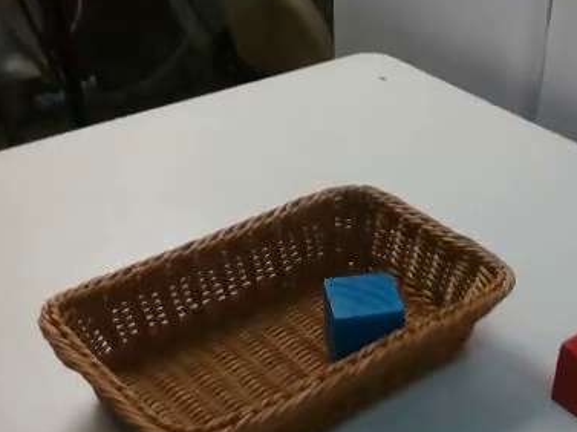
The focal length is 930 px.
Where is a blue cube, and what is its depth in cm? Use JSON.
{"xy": [361, 304], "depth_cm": 63.8}
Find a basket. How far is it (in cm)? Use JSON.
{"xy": [198, 342], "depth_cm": 68.8}
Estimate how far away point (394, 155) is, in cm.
96.0
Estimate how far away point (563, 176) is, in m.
0.930
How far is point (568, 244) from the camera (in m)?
0.827
